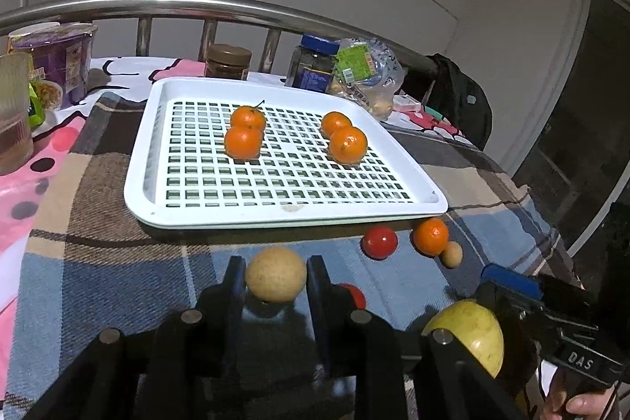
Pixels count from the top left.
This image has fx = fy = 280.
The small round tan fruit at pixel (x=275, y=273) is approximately 2.6 centimetres in width.
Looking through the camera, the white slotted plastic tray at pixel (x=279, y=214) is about 18.9 centimetres away.
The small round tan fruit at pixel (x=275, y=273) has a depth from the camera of 10.8 centimetres.
